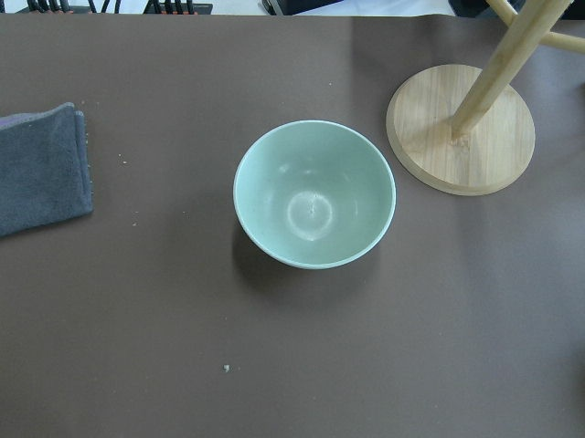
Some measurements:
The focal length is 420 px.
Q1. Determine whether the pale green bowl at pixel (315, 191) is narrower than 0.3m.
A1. Yep.

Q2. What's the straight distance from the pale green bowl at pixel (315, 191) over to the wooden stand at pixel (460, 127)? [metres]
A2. 0.156

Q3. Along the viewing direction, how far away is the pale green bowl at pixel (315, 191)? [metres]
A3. 0.396

